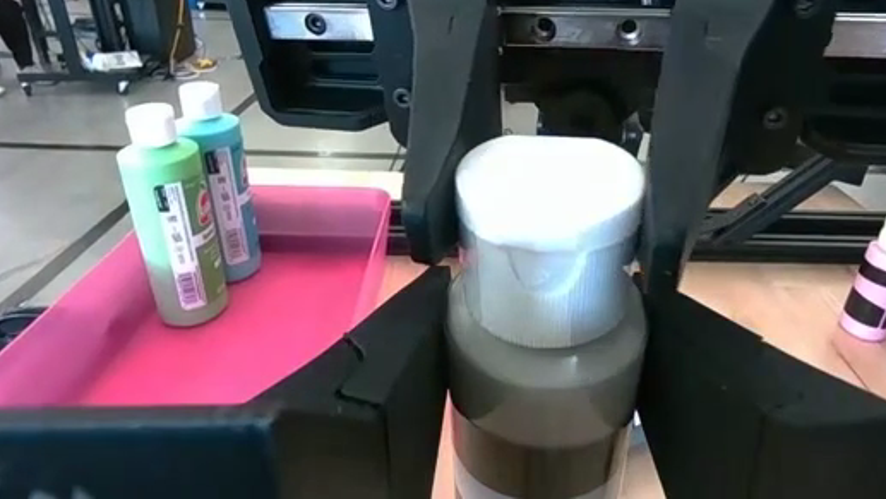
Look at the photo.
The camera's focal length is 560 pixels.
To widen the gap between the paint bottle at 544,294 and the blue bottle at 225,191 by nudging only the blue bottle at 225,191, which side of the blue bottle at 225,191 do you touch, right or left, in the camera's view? right
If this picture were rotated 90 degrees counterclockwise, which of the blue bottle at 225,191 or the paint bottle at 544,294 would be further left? the blue bottle
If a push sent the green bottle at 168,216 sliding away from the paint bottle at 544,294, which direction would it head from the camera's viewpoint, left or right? left
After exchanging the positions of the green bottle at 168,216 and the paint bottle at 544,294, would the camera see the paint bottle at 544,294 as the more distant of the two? yes
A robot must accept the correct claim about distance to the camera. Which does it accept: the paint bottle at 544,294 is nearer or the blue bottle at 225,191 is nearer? the paint bottle is nearer
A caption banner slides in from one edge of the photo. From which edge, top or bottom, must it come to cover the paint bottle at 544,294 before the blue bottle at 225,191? bottom
